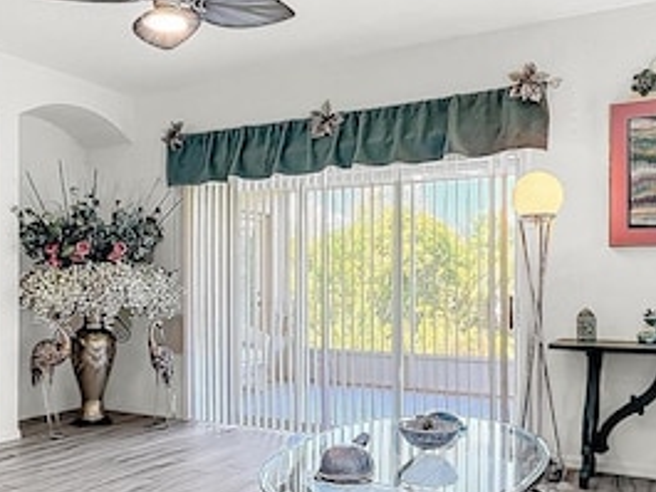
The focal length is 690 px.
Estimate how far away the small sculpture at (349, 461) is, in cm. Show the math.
Endpoints: (319, 460), (374, 460)
Real size ~ 18.7 cm
Apparent size = 374 - 319 = 55 px
Distance from the camera = focal length * real size / apparent size = 690 * 18.7 / 55 = 234.6 cm
